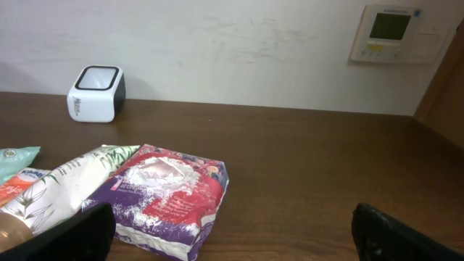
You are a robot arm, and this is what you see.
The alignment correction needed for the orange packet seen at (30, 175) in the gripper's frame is 26.6 cm to the left and 11.2 cm down.
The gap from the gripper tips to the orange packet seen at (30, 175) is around 34.1 cm.
